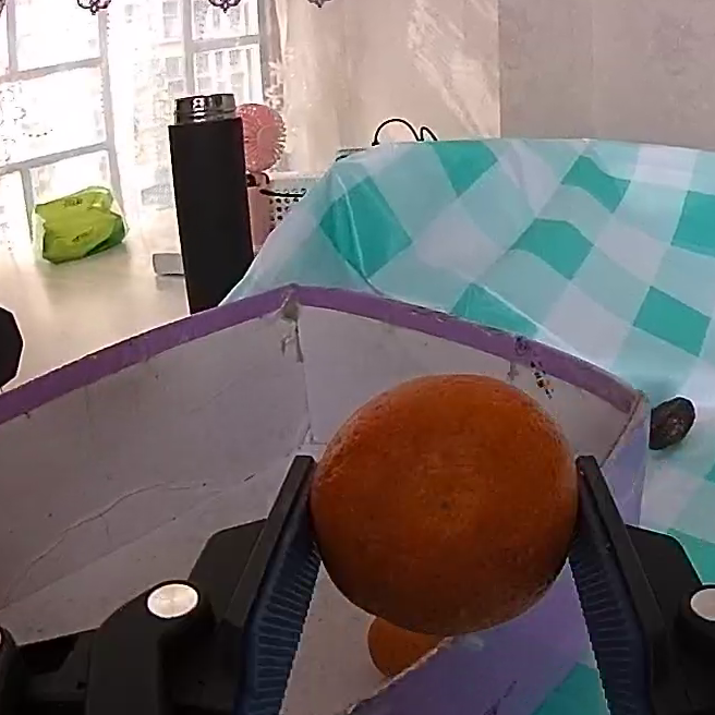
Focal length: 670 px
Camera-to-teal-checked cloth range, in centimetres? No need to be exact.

53 cm

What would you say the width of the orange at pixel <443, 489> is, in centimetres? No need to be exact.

4 cm

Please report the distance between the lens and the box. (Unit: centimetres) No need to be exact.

34 cm

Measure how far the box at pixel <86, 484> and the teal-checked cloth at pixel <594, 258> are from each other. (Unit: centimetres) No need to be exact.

41 cm

